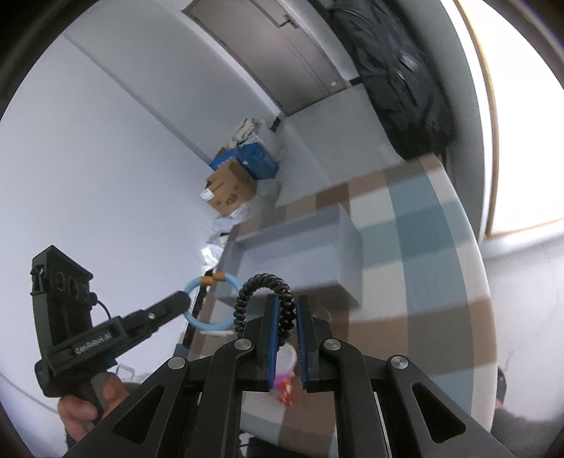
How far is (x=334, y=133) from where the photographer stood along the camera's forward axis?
1.40 m

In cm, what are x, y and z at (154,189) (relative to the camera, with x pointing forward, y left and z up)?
(101.0, 73.8, 30.5)

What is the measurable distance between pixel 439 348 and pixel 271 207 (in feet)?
3.89

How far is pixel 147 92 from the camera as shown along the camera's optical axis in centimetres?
96.8

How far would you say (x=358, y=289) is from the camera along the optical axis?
21.8 centimetres

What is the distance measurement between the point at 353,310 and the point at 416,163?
23.4cm

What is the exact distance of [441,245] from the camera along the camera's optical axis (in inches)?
7.50

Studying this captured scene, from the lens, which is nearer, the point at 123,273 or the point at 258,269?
the point at 258,269

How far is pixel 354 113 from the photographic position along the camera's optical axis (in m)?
1.41

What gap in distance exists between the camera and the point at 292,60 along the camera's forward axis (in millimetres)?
1674

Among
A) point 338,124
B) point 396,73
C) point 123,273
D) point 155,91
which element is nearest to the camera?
point 396,73

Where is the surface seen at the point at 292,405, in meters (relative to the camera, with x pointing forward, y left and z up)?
(0.189, -0.005, -0.175)

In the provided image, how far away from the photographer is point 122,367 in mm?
675

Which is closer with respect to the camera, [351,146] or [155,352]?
[155,352]

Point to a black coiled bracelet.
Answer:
(263, 299)

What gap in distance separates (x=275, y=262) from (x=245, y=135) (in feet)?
4.32

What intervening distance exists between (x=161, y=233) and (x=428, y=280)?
3.843ft

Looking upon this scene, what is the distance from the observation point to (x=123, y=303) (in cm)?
77.6
